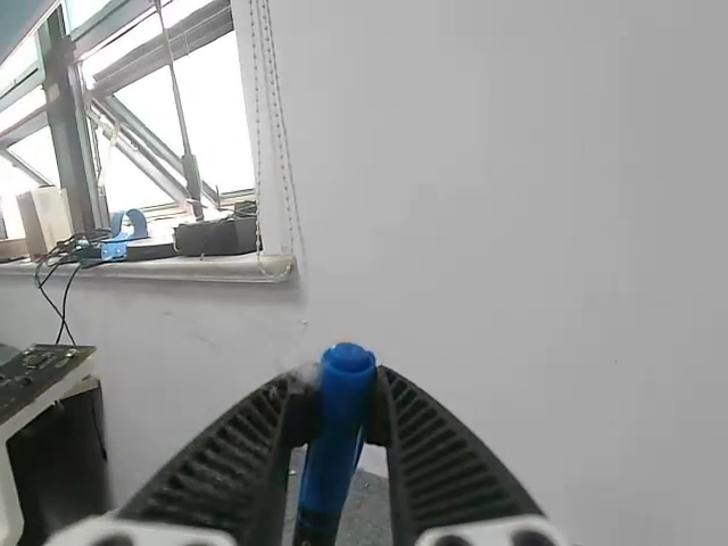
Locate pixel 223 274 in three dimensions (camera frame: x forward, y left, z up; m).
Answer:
(0.664, 0.196, -0.001)

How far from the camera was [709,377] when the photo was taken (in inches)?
14.83

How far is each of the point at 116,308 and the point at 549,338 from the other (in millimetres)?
759

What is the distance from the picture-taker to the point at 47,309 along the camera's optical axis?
1049 mm

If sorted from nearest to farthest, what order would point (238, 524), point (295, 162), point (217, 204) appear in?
point (238, 524) → point (295, 162) → point (217, 204)

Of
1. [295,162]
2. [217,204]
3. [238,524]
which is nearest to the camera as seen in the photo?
[238,524]

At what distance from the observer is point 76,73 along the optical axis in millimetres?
1103

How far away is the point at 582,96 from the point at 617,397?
0.243 meters

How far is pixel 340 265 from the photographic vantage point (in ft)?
1.895

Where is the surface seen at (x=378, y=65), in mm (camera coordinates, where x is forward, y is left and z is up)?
(504, -3, 204)

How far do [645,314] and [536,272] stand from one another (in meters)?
0.089

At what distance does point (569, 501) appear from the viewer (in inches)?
18.20

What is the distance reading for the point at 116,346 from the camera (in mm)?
933

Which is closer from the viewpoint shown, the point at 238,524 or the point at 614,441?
the point at 238,524

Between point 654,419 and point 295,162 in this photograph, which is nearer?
point 654,419

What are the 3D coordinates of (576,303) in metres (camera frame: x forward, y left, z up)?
(0.428, -0.168, -0.025)

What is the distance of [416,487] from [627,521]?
17.29 inches

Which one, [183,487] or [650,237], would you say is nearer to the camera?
[183,487]

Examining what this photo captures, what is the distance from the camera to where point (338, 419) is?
11.9cm

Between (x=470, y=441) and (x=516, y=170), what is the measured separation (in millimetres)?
378

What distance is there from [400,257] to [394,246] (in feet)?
0.046

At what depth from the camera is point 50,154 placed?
1.199 metres

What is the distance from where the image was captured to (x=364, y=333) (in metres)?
0.575
